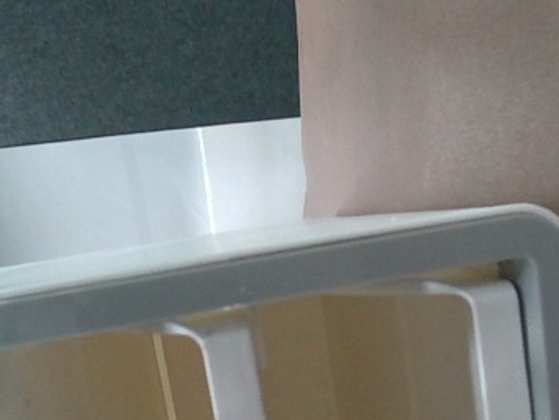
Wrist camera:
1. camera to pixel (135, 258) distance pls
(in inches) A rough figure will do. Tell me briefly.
In this image, the depth of pixel (135, 258) is roughly 6 in.
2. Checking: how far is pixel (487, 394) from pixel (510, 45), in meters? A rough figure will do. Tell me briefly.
The Euclidean distance from pixel (487, 394) to pixel (510, 45) measures 0.10 m.
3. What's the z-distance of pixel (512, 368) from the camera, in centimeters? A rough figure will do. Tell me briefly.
Seen from the camera, pixel (512, 368) lies at a depth of 15 cm.
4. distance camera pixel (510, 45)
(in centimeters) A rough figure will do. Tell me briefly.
From the lens, pixel (510, 45) is about 19 cm away.
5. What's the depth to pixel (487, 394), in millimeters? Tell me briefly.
In camera coordinates, pixel (487, 394) has a depth of 156 mm.
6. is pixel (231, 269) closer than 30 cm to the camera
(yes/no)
Yes
